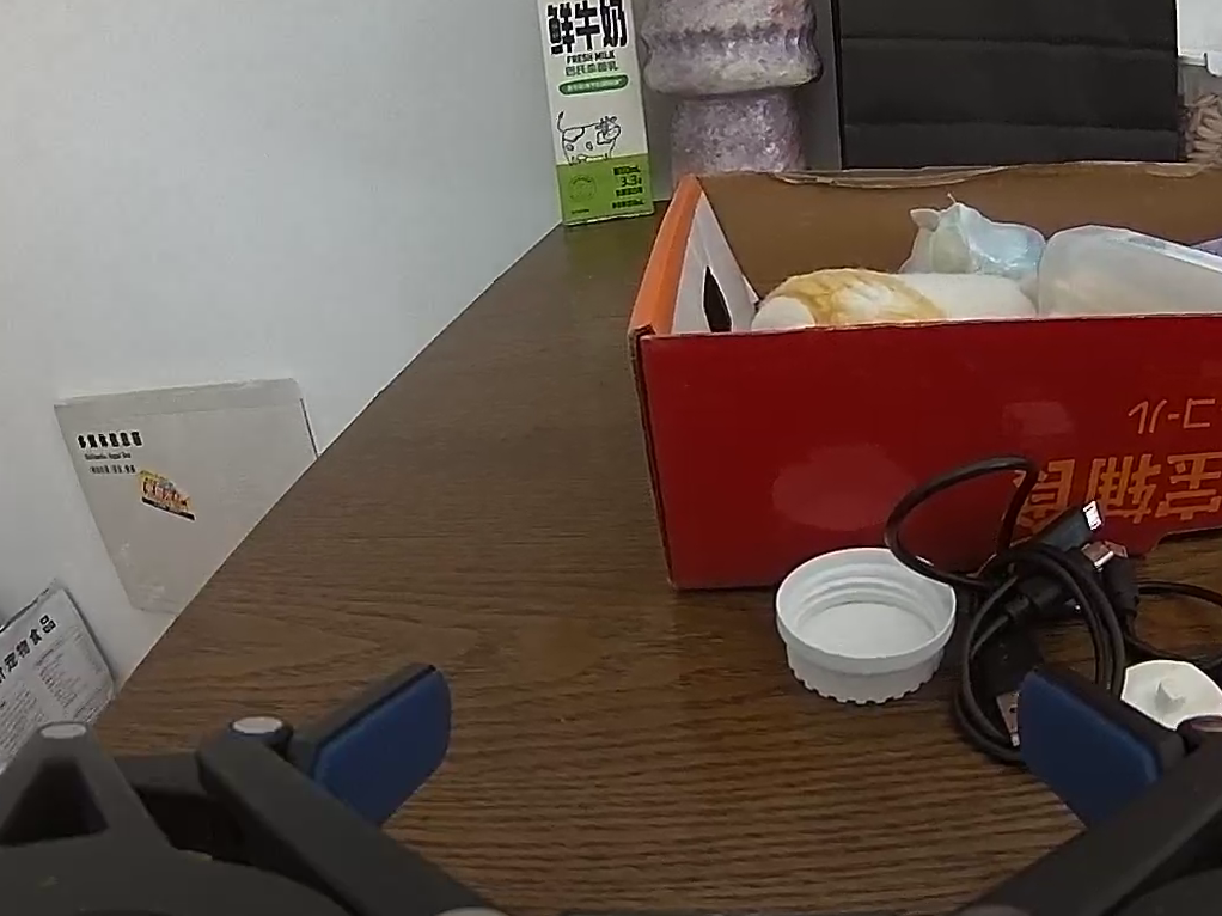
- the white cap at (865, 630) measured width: 4.0 cm
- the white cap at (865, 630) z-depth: 19.6 cm
